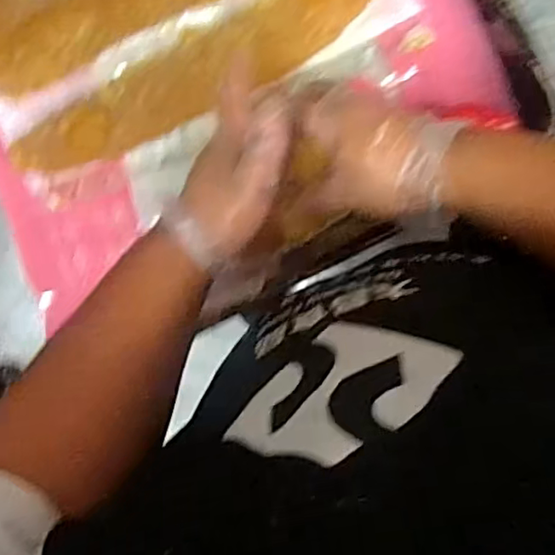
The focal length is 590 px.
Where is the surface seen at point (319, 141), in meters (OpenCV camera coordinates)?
(0.030, -0.096, 0.402)

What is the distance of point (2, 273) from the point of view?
23.90 inches

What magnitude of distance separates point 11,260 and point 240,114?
12.45 inches

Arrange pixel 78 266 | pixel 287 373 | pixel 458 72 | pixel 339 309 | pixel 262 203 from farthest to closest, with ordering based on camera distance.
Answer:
pixel 78 266
pixel 458 72
pixel 262 203
pixel 339 309
pixel 287 373

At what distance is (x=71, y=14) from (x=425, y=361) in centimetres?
43.3

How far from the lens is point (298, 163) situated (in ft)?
1.43

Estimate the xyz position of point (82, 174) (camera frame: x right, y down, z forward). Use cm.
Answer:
(-18.9, -10.3, 57.6)

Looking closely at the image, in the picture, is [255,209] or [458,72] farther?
[458,72]

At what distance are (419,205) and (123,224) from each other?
304 mm

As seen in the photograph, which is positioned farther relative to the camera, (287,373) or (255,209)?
(255,209)

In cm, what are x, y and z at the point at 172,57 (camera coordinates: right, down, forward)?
(-9.1, -19.2, 49.5)

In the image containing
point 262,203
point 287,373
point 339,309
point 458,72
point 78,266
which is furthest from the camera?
point 78,266

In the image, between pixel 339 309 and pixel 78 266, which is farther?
pixel 78 266

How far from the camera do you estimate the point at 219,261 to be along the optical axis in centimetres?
40.3

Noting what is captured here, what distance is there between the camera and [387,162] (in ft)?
1.23

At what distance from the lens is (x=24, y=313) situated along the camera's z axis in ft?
2.00

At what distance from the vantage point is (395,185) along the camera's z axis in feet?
1.24

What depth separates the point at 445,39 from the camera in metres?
0.47

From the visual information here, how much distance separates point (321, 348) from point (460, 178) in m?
0.14

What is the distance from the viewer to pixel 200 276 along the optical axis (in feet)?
1.32

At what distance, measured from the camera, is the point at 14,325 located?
61.3cm

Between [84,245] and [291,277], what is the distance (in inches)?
8.32

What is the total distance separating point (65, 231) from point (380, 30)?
0.35 meters
